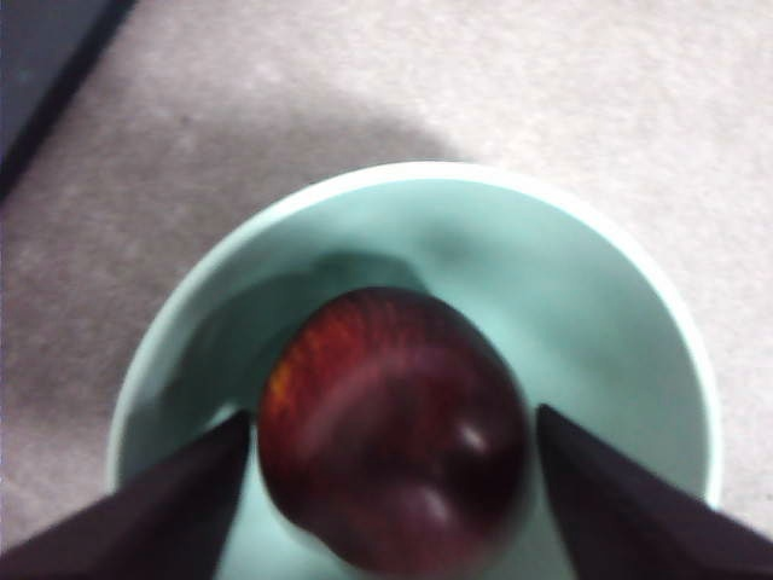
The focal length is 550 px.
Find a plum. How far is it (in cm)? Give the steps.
Pixel: (393, 423)
Edges: (285, 350), (508, 516)
Apparent size = sqrt((508 - 285)**2 + (516 - 350)**2) = 278 px
True size ~ 5.3 cm
Depth = focal length * true size / apparent size = 550 * 5.3 / 278 = 10.5 cm
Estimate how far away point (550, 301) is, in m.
0.14
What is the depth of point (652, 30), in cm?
16.8
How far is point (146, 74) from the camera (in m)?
0.15
